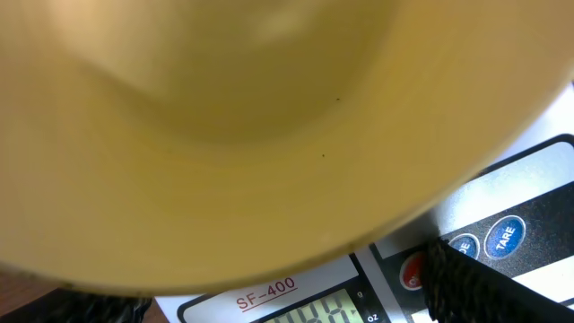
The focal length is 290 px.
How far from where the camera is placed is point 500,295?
0.221ft

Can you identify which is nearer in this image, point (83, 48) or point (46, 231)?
point (46, 231)

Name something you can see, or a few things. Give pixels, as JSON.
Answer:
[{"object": "display", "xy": [314, 315]}]

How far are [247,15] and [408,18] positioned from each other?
0.039 meters

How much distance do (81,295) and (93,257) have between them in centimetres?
3.7

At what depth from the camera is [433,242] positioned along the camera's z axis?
0.094 m

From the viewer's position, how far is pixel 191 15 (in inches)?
2.99

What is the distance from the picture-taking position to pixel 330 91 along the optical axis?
72 millimetres

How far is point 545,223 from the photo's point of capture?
90 mm

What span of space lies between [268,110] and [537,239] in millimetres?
94

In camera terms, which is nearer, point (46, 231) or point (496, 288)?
point (46, 231)

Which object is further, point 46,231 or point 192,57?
point 192,57

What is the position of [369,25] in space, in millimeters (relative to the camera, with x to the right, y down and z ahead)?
(19, -33, 69)

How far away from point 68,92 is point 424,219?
4.12 inches

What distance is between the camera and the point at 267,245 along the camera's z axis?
0.038m

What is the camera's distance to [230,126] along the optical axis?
2.97 inches

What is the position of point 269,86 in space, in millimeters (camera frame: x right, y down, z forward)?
(-5, -19, 75)

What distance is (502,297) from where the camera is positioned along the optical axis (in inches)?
2.61
